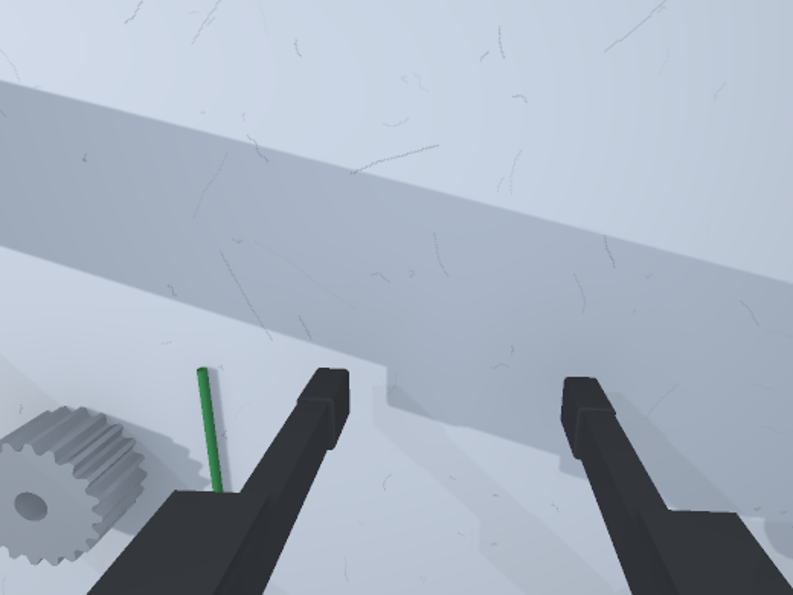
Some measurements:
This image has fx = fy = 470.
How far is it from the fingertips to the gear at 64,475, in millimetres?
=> 124 millimetres.
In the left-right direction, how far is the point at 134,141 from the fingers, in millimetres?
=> 97 millimetres to the left.
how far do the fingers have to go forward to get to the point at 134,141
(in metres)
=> 0.016 metres.
